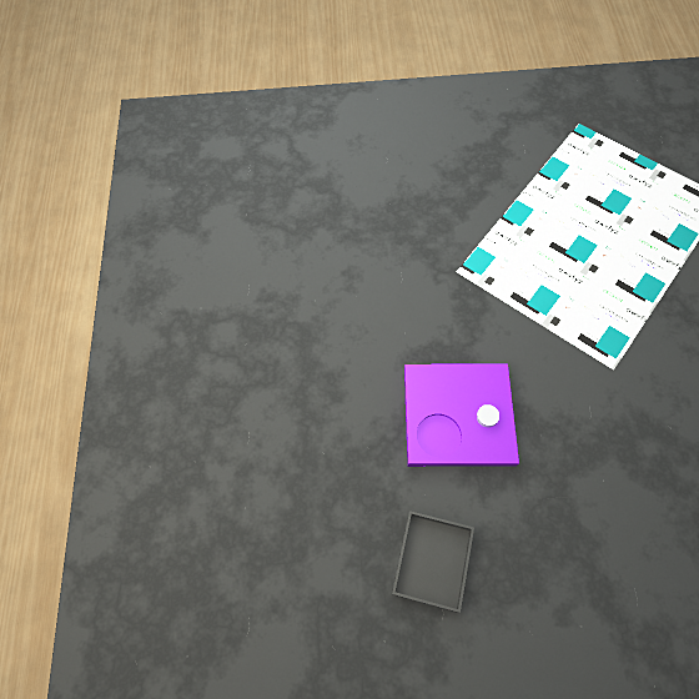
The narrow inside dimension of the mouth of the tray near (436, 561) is 6.0 cm.
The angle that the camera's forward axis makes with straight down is 24°.
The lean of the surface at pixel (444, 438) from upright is 90°.
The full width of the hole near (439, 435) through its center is 4.7 cm.
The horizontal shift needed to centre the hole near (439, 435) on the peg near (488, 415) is 5.5 cm.
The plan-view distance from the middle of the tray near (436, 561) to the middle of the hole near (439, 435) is 12.4 cm.
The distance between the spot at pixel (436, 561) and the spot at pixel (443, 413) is 14.8 cm.
